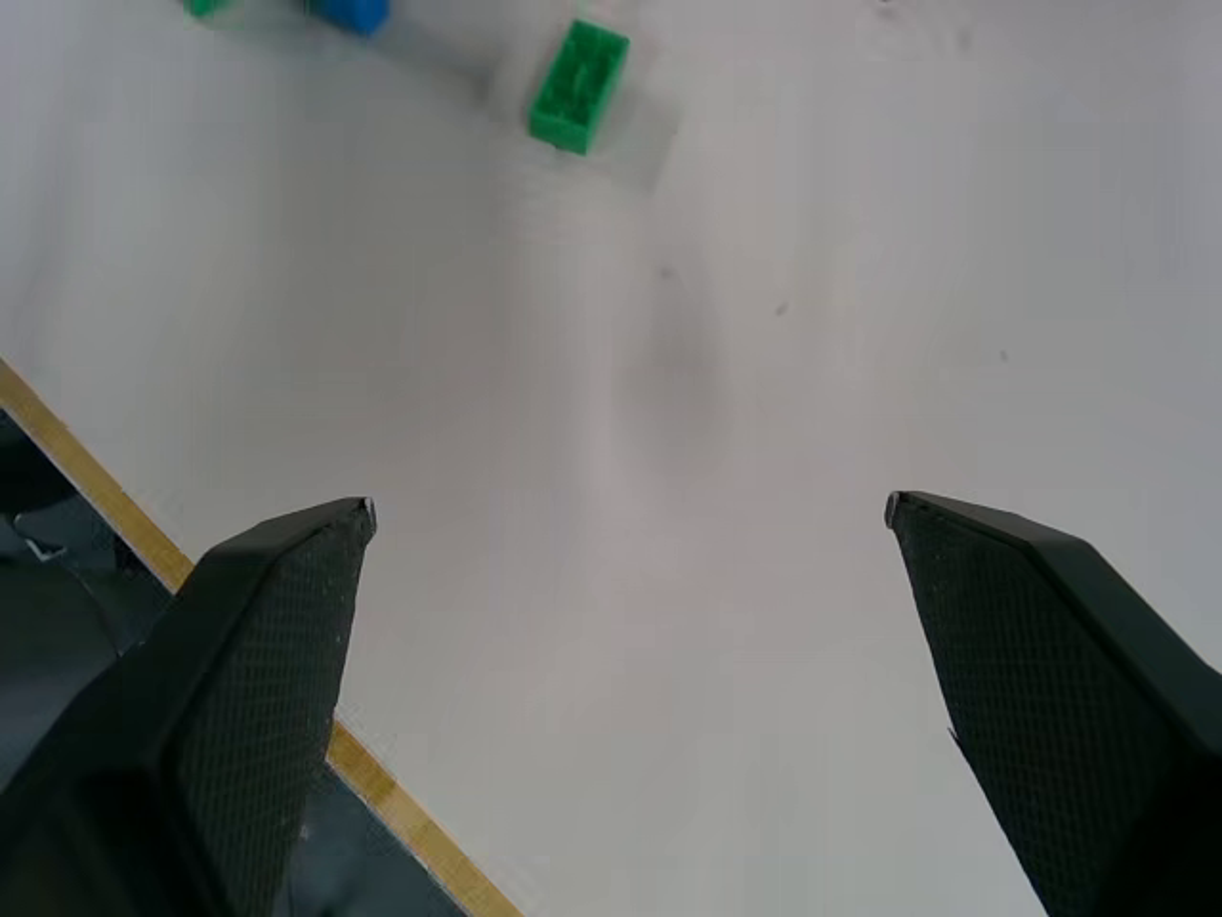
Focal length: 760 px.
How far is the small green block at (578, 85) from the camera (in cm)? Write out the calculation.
Actual size ≈ 1.8 cm
Edges: (547, 72), (608, 99)
Size in the image = √((608 - 547)² + (99 - 72)²) = 67 px
Distance = focal length × actual size / size in the image = 760 × 1.8 / 67 = 20.4 cm
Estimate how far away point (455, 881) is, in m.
0.149
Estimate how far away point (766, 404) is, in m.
0.190
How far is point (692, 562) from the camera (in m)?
0.176
